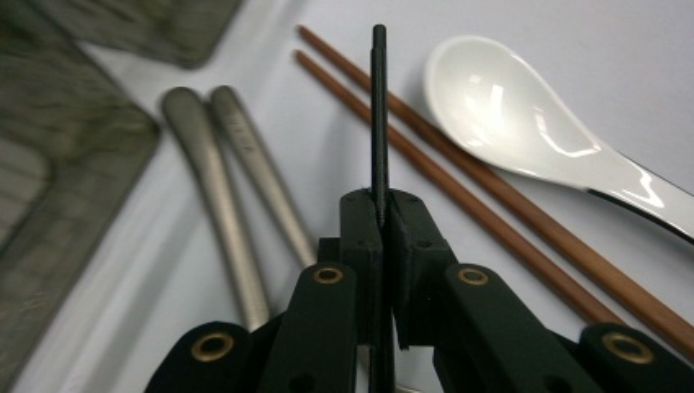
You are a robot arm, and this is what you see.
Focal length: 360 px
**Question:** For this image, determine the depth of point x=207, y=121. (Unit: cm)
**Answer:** ~14.4 centimetres

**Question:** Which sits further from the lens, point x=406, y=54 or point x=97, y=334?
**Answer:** point x=406, y=54

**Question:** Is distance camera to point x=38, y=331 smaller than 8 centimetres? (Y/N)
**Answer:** N

